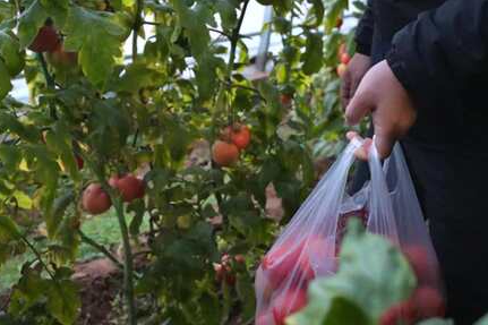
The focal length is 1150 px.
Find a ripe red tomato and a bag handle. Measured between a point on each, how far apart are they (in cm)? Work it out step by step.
Ripe red tomato: pixel (281, 262), depth ≈ 145.6 cm
Bag handle: pixel (381, 199), depth ≈ 147.5 cm
Offset in the image plane ≈ 15.1 cm
Depth offset = 147.5 − 145.6 = 1.9 cm
Straight-line distance = √(offset in the image plane² + depth offset²) = √(15.1² + 1.9²) = 15.2 cm
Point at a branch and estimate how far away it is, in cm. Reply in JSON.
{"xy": [100, 249], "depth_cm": 192.6}
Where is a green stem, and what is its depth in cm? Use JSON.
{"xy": [230, 63], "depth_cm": 196.1}
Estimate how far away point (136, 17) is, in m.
1.75
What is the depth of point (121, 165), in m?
1.85
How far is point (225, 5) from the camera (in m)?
1.79
